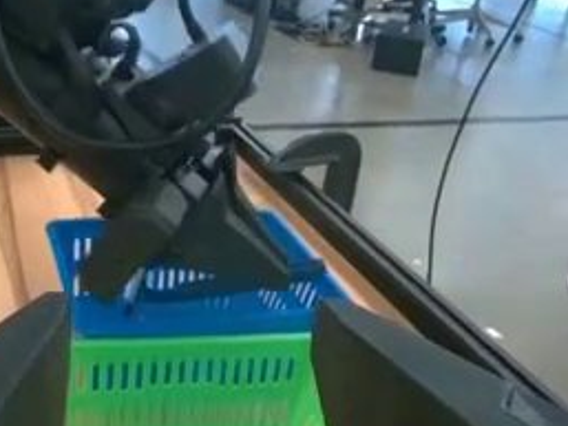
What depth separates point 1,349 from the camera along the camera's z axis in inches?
3.08

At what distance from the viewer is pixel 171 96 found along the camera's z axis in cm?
35.1

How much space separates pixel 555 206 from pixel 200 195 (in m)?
2.750

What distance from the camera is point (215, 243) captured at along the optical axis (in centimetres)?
37.0

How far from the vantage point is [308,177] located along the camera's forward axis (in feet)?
2.119

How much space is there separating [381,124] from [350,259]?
2.946 metres

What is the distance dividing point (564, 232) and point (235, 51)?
256.7 cm

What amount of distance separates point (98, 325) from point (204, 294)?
0.202 ft

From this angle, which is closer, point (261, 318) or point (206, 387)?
point (206, 387)

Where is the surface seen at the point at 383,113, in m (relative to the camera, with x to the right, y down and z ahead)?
(0.452, -0.478, 3.581)

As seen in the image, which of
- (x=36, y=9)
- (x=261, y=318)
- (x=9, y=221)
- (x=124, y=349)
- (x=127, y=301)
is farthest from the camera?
(x=9, y=221)

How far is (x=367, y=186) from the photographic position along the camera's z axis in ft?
9.248

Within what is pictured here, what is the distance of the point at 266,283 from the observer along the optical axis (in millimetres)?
390

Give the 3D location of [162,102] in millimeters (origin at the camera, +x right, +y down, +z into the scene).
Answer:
(-61, -55, 352)

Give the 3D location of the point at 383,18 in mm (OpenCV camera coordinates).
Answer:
(595, -1221, 4673)

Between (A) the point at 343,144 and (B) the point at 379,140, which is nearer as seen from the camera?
(A) the point at 343,144

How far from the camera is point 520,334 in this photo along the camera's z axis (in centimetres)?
209.0

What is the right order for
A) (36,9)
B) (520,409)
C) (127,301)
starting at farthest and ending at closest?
1. (127,301)
2. (36,9)
3. (520,409)

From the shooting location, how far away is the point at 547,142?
3546mm

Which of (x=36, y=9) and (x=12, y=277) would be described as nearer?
(x=36, y=9)

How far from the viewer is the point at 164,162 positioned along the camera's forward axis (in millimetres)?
354

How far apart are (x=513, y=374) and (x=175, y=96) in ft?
0.834

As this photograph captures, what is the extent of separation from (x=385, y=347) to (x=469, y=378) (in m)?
0.011
